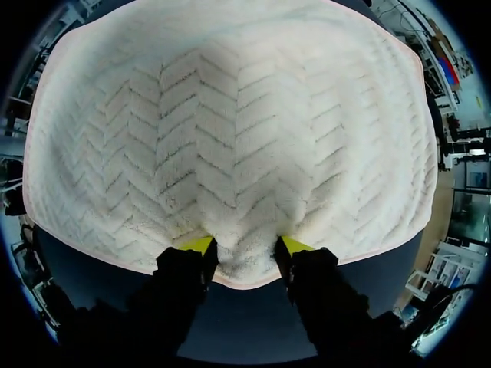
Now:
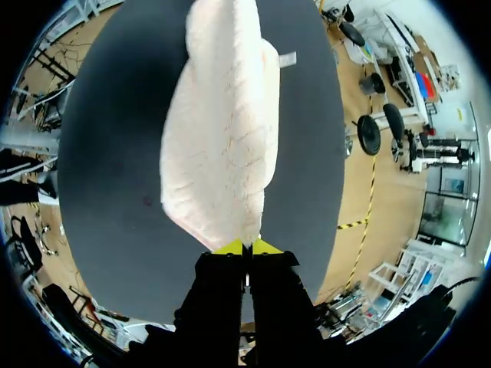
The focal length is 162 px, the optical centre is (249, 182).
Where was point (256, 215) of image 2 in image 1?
moved
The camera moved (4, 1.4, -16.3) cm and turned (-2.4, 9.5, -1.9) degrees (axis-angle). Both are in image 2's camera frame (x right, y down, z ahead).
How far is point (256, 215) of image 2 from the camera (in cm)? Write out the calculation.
In image 1: it moved, so can't triangulate
Depth: about 10.6 cm
